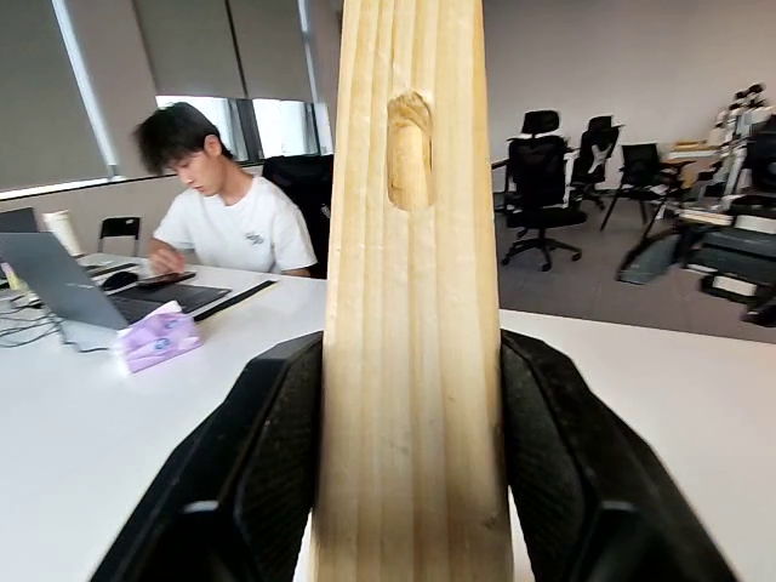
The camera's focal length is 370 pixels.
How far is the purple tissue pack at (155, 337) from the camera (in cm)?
63.0
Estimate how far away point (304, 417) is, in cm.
7.5
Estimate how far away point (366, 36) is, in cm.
10.2
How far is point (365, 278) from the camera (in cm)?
8.6
